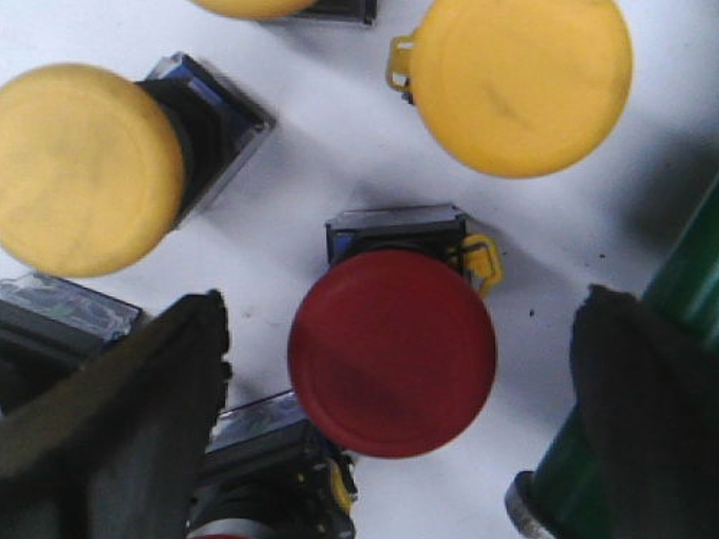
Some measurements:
breadth of the red button at (393, 351) = 4 centimetres
